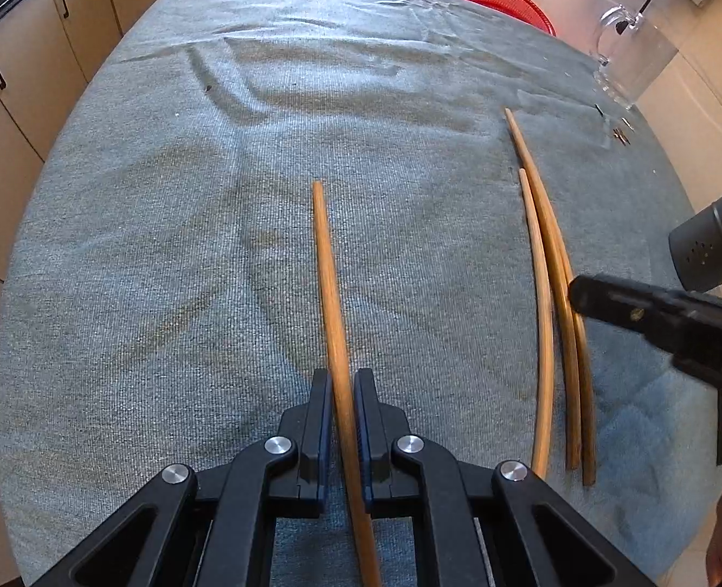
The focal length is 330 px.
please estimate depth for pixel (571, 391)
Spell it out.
fifteen centimetres
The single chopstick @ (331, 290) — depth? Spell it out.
fourteen centimetres
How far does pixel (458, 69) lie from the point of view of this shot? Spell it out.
twenty-two centimetres
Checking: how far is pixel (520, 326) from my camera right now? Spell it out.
fifteen centimetres
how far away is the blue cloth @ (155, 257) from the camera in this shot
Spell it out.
thirteen centimetres
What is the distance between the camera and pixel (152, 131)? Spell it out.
fifteen centimetres
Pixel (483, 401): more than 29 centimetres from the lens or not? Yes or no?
no
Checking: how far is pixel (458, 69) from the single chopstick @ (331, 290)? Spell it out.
twenty-three centimetres
